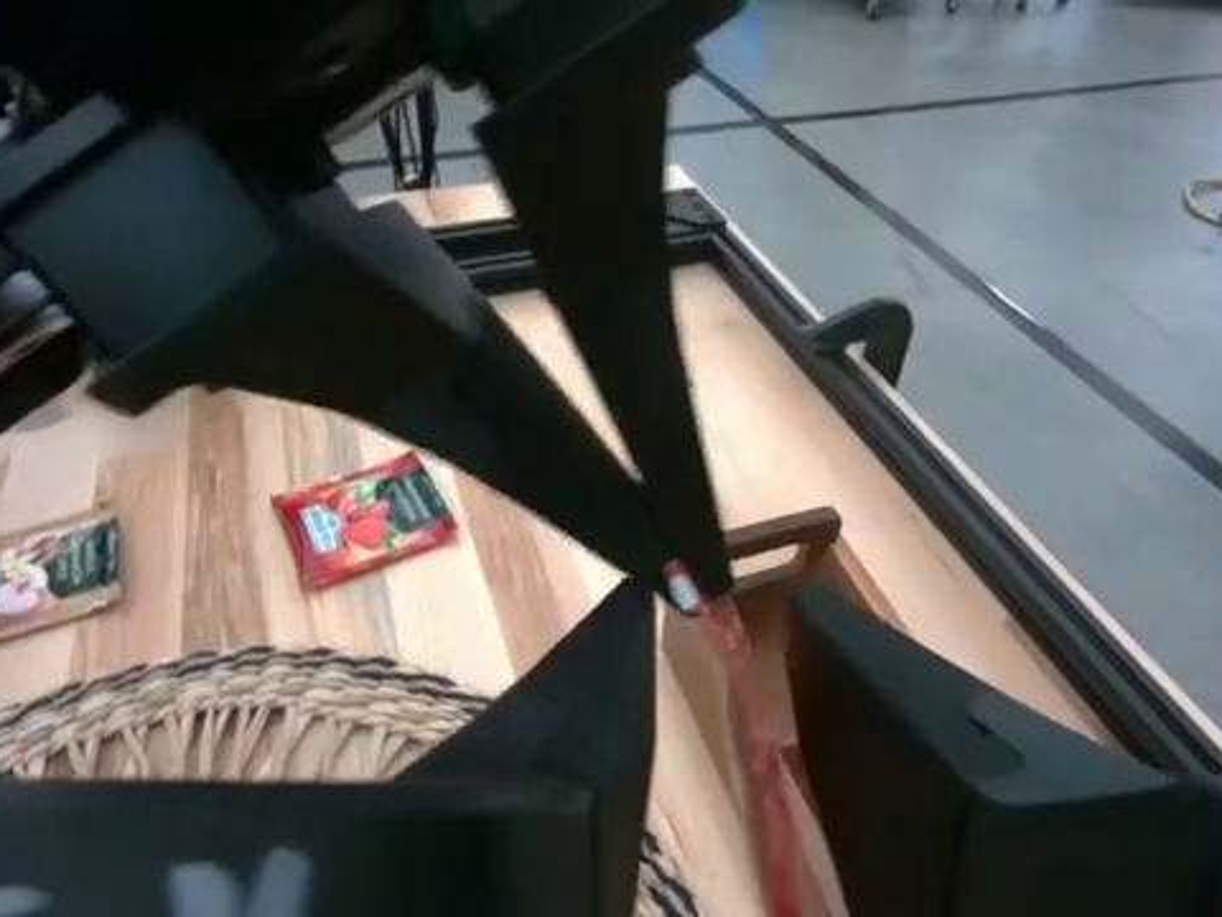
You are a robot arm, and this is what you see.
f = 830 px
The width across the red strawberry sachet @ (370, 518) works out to 73 millimetres.
